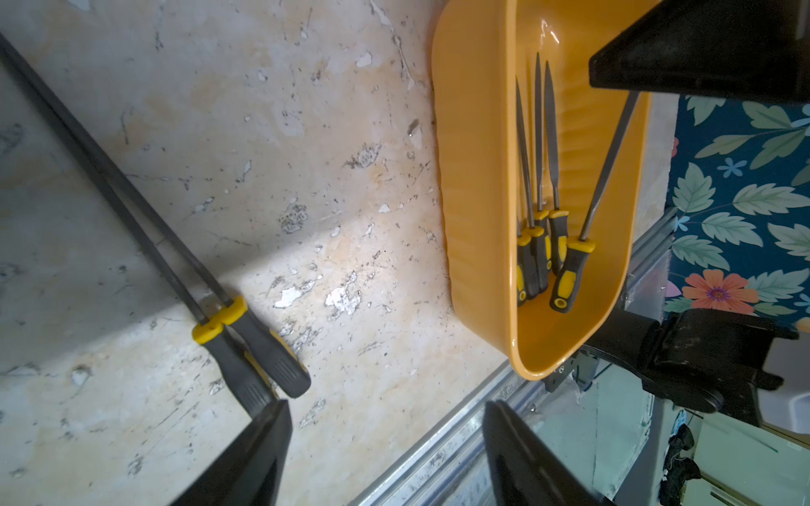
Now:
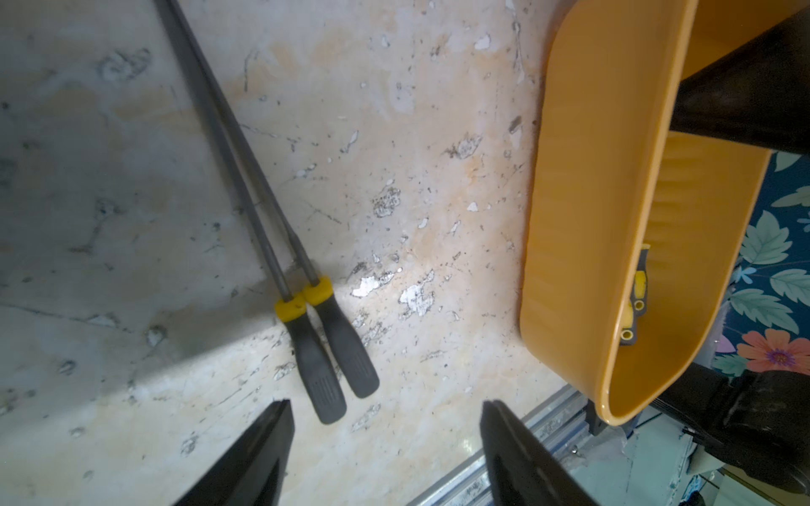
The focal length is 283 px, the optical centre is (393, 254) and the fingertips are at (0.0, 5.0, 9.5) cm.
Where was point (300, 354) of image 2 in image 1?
[224, 369]
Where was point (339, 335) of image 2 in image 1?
[260, 346]
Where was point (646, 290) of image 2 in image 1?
[567, 252]
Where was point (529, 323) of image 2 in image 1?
[459, 303]
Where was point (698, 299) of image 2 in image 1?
[611, 255]
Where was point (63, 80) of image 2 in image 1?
out of view
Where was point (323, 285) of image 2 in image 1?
[237, 304]
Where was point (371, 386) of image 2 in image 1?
[302, 385]
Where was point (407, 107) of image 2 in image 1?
[297, 130]
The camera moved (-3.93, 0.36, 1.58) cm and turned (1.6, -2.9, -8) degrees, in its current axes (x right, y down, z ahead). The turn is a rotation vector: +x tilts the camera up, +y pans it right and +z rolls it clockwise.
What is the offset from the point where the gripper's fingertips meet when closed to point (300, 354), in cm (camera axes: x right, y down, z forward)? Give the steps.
Match in image 1: (224, 369)
Lens distortion: small
Without the rotation = (224, 369) rotated by (-1.6, 2.9, 8) degrees = (227, 351)
Shift in x = 227 − 300 = -73 px
Pixels from centre = 227 − 393 = -166 px
Depth = (focal length × move right − pixels from centre × move ahead) / shift = (283 × (-3.93) − (-166) × 1.58) / (-73) = (-1112.19 − (-262.28)) / (-73) = -849.91 / (-73) = 11.6 cm
Right of the camera ≈ -3.8 cm
Down from the camera ≈ 3.8 cm
Offset = (right, down, depth) − fingertips = (-3.8, 3.8, 11.6) − (0.0, 5.0, 9.5) = (-3.8, -1.2, 2.1) cm
Between the fingers? no
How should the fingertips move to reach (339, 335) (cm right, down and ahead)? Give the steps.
Match in image 1: (260, 346)
Lens distortion: small
Without the rotation = (260, 346) rotated by (-1.6, 2.9, 8) degrees = (264, 334)
Shift in x = 264 − 339 = -75 px
Pixels from centre = 264 − 393 = -129 px
Depth = (focal length × move right − pixels from centre × move ahead) / shift = (283 × (-3.93) − (-129) × 1.58) / (-75) = (-1112.19 − (-203.82)) / (-75) = -908.37 / (-75) = 12.1 cm
Right of the camera ≈ -2.3 cm
Down from the camera ≈ 3.3 cm
Offset = (right, down, depth) − fingertips = (-2.3, 3.3, 12.1) − (0.0, 5.0, 9.5) = (-2.3, -1.7, 2.6) cm
Between the fingers? no
